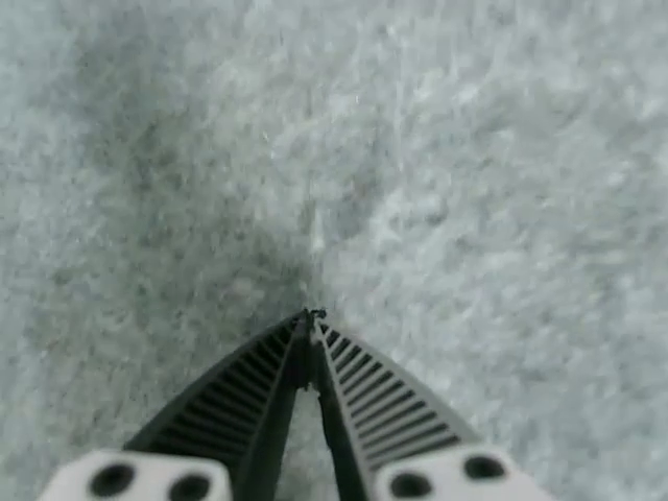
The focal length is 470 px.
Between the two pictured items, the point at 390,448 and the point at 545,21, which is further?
the point at 545,21

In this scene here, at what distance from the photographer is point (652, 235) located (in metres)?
0.131

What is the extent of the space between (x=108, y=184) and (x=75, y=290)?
1.37 inches

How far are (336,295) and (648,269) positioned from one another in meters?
0.087

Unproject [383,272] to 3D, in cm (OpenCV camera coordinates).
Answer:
(1.4, 0.7, 13.8)

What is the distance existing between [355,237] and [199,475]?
0.082m

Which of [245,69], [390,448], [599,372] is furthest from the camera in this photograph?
[245,69]

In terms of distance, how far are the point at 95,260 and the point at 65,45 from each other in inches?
2.89

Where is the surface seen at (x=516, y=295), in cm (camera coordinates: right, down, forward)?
(5.1, 1.3, 13.3)

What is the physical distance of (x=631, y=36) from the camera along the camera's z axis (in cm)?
13.8

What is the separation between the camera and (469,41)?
0.469ft

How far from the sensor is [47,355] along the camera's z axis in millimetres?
146

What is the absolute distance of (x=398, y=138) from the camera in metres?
0.142

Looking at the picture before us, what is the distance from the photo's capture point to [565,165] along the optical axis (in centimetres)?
13.6

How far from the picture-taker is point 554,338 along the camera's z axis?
0.430 feet

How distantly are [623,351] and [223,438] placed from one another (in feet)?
0.354

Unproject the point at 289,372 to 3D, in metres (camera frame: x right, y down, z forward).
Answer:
(-0.011, 0.029, 0.111)

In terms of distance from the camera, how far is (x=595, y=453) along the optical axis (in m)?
0.127

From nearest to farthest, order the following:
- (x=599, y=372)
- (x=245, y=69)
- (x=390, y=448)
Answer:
(x=390, y=448)
(x=599, y=372)
(x=245, y=69)

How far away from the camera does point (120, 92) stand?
153 mm

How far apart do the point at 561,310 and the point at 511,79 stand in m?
0.069

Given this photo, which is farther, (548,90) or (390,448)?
(548,90)
